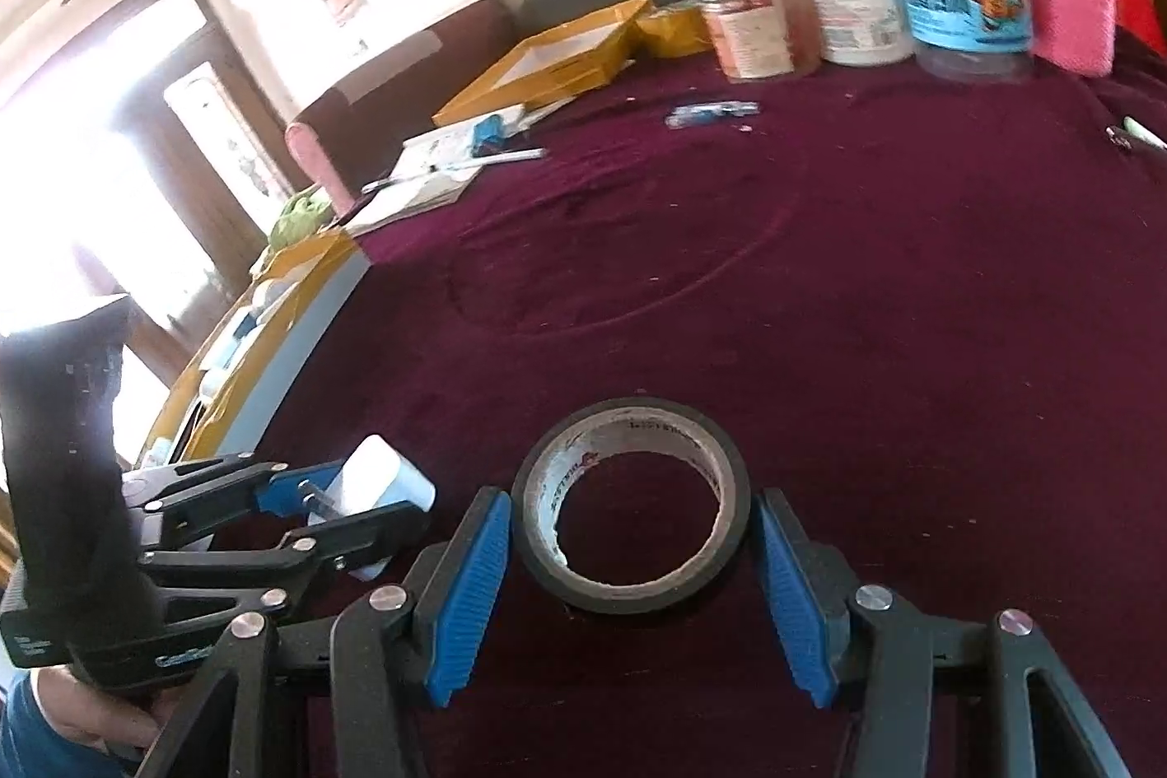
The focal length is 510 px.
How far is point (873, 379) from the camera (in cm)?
15.1
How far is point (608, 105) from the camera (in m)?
0.422
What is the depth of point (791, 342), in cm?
17.4
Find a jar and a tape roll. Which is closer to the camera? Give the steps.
Jar: pixel (763, 28), depth ~ 30.2 cm
Tape roll: pixel (626, 426), depth ~ 13.0 cm
Comparison: 13.0 < 30.2
Closer: tape roll
